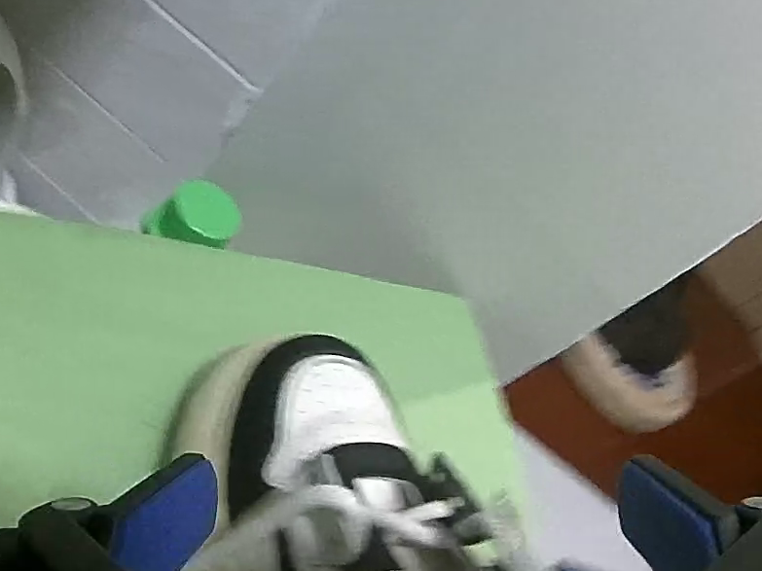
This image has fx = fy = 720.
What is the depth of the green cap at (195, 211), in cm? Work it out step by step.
True size ≈ 5.5 cm
Edge pixels: (159, 204), (241, 220)
Size in pixels = √((241 - 159)² + (220 - 204)²) = 84 px
Distance = focal length · true size / size in pixels = 720 · 5.5 / 84 = 47.1 cm
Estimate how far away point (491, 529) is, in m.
0.261
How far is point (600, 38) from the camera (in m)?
0.382
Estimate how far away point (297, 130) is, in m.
0.464
